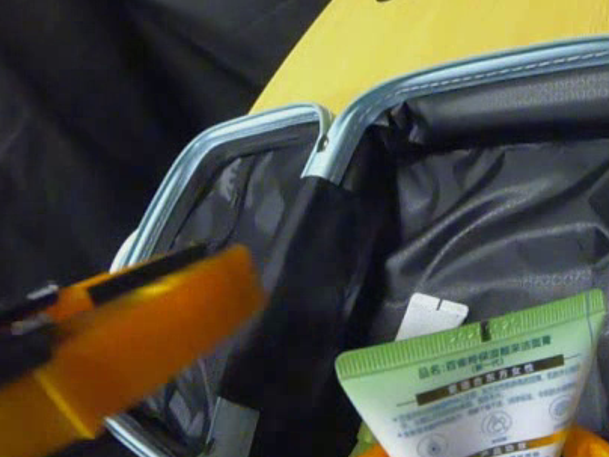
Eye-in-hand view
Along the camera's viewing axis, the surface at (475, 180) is 12.8 inches out.
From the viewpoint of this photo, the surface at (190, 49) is 31.8 inches away.
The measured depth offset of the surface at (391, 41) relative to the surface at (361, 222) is 6.8 inches.
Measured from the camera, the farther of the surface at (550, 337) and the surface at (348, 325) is the surface at (348, 325).
